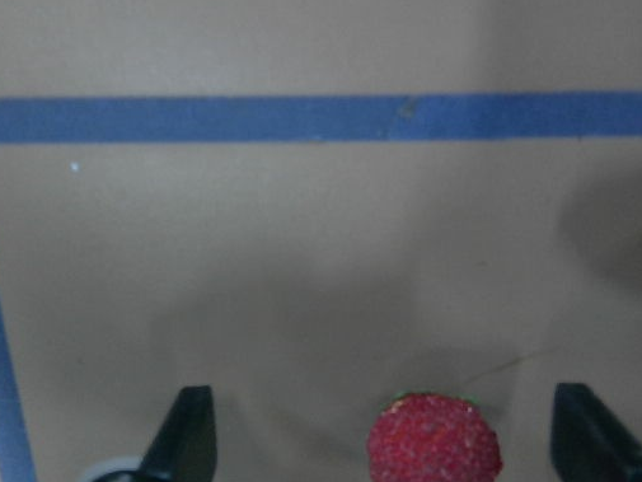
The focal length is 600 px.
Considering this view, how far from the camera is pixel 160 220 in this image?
0.134m

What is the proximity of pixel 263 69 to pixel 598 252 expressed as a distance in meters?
0.086

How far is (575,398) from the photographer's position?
13.2 centimetres

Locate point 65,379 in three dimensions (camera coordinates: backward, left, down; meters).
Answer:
(-0.148, 0.063, 0.034)

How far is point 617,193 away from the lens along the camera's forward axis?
0.131m

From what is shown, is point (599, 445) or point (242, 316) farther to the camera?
point (242, 316)

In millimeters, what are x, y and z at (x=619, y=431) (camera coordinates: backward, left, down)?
(-116, -60, 38)

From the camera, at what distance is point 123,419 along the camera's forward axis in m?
0.152

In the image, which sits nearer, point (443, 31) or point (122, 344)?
point (443, 31)

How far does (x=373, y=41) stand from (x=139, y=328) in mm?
85

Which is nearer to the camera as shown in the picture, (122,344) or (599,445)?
(599,445)

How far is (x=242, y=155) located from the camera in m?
0.130

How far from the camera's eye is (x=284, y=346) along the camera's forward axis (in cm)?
14.4

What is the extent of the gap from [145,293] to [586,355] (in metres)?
0.108

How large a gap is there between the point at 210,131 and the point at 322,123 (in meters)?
0.024

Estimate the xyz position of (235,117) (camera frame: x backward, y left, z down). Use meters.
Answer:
(-0.127, 0.018, -0.026)

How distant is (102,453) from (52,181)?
72 millimetres

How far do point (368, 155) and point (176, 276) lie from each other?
0.171 ft

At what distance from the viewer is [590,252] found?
0.136 m

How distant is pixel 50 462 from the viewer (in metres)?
0.156

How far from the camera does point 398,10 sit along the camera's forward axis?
0.120 meters
